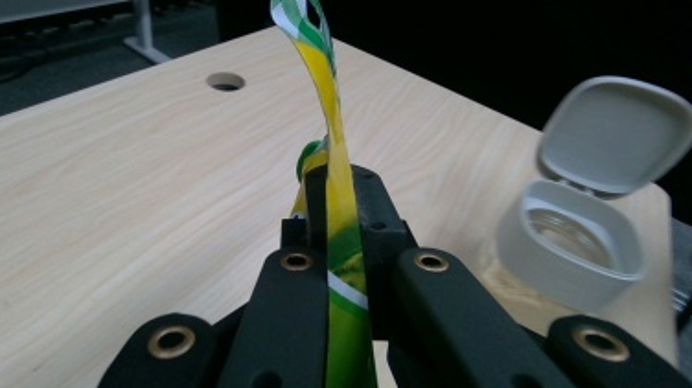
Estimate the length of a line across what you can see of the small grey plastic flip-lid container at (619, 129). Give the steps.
True span ≈ 14.4 cm
Edges: (554, 298), (632, 80)
Span in the image = √((632 - 554)² + (298 - 80)²) = 232 px
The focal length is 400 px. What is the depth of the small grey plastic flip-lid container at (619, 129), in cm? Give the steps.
Depth = focal length × true span / span in the image = 400 × 14.4 / 232 = 24.8 cm
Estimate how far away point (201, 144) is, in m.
0.418
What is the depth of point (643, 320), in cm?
33.8
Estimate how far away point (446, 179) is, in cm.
43.9
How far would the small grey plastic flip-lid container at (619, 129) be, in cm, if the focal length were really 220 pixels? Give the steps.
Depth = focal length × true span / span in the image = 220 × 14.4 / 232 = 13.7 cm
